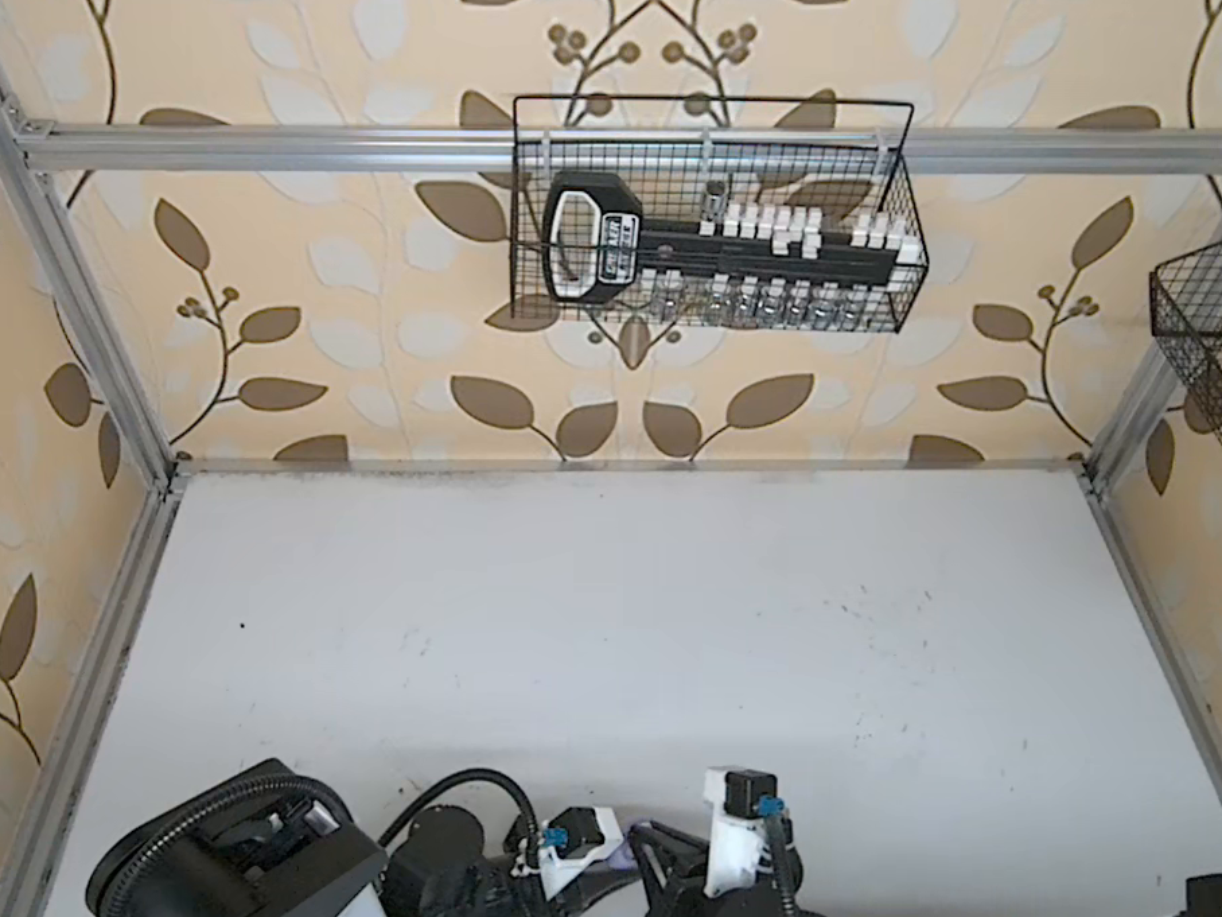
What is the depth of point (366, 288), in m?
1.067
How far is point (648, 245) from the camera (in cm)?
85.6
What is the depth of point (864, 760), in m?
0.981
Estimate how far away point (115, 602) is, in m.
1.160
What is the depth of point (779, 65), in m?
0.880
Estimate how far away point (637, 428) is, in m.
1.227
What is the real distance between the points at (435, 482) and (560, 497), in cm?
15.5
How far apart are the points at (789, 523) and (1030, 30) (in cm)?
54.7
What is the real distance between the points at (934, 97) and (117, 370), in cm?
90.7
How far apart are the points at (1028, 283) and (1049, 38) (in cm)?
26.1
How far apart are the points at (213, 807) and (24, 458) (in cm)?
61.9
